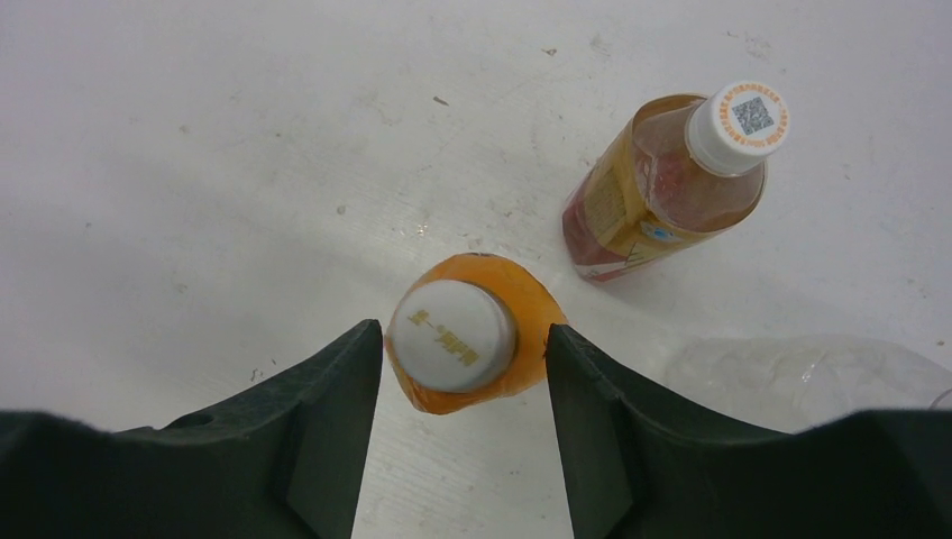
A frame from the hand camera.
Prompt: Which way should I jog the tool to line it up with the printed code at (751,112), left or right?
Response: Right.

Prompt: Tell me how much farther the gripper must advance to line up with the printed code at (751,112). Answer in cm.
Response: 6.8cm.

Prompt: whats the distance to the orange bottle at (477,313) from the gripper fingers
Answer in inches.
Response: 1.0in.

